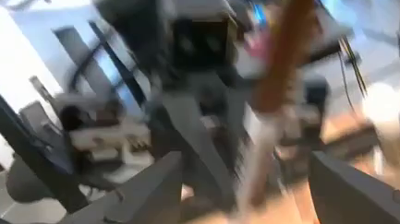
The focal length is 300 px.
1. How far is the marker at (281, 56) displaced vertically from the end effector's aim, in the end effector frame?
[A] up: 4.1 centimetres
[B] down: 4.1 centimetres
A
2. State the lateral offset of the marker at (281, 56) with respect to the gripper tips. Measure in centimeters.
Right: 0.7 centimetres
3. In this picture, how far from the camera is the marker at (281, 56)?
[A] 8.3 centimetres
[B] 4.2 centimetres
A
